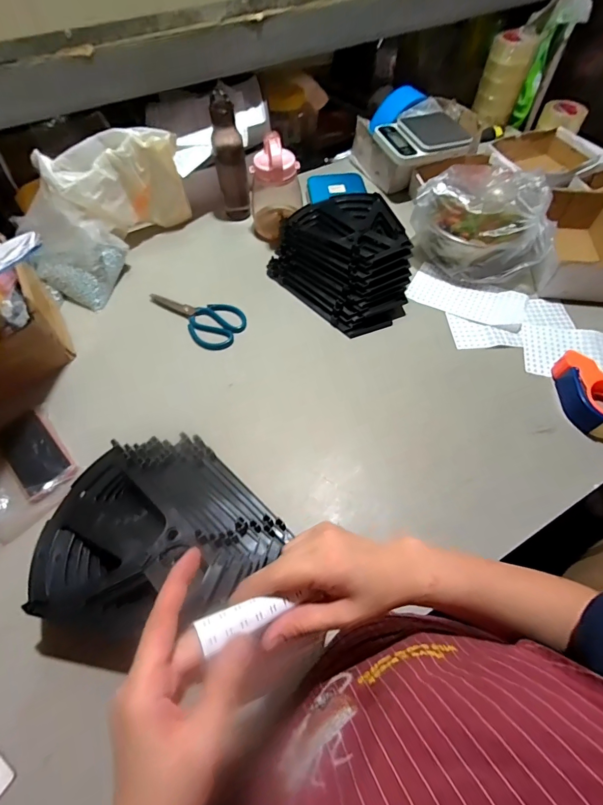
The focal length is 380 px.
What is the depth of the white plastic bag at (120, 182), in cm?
81.0
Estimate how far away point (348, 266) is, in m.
0.769
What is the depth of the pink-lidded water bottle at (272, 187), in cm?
83.1
